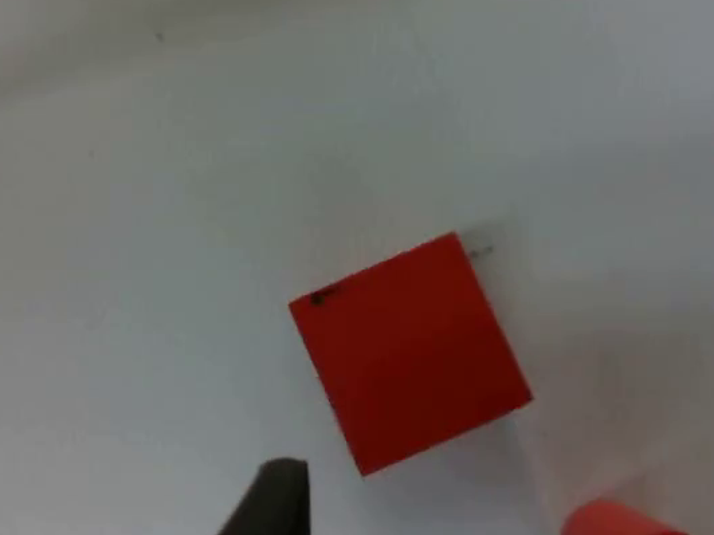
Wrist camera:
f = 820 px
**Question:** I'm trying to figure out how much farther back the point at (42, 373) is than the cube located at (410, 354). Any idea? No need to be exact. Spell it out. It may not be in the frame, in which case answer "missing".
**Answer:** Five centimetres.

